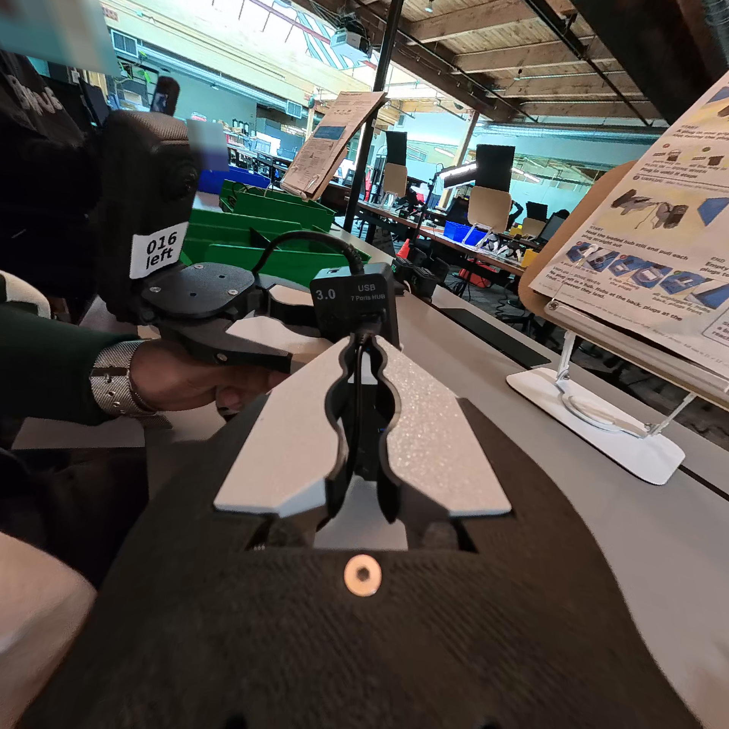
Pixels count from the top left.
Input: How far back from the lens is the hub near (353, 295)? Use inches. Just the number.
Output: 6.7
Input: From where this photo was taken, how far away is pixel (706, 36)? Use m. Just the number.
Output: 2.941
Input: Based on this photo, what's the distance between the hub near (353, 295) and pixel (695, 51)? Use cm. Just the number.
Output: 577.1
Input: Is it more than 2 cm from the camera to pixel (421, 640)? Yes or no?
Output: Yes
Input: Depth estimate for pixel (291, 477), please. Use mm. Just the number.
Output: 70
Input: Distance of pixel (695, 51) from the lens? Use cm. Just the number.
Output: 327.9
